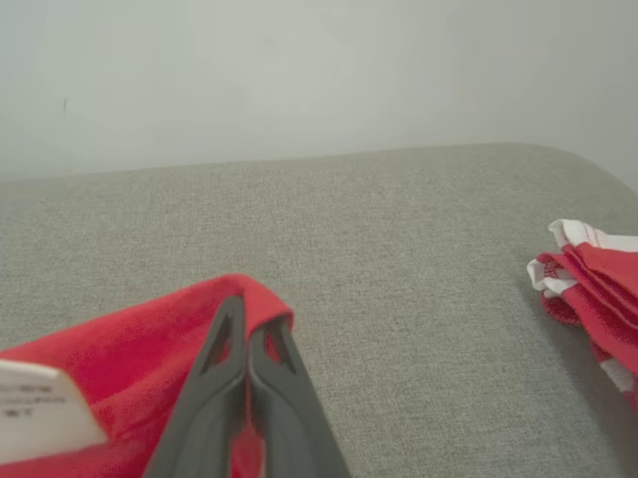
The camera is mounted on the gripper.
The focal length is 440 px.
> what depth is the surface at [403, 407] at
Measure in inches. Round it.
The surface at [403, 407] appears at a camera distance of 8 inches.
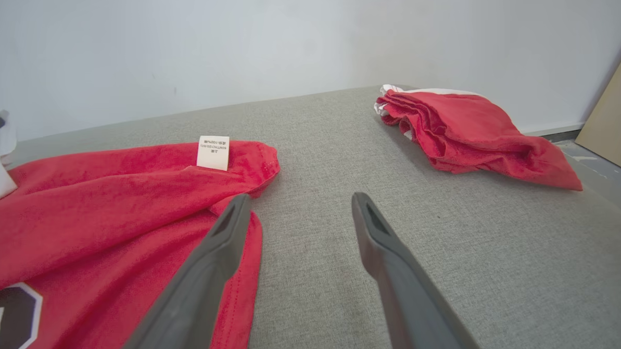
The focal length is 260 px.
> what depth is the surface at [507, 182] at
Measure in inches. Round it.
The surface at [507, 182] appears at a camera distance of 9 inches.
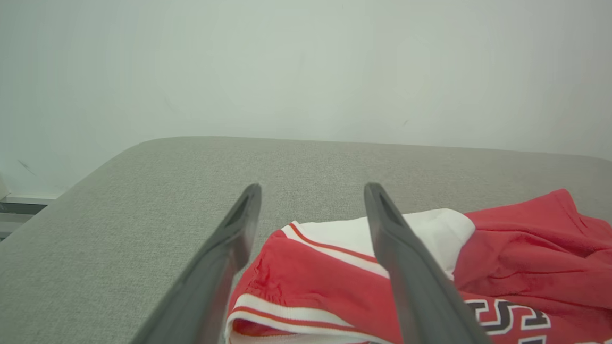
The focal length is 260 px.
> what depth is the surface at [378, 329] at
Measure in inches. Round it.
The surface at [378, 329] appears at a camera distance of 6 inches.
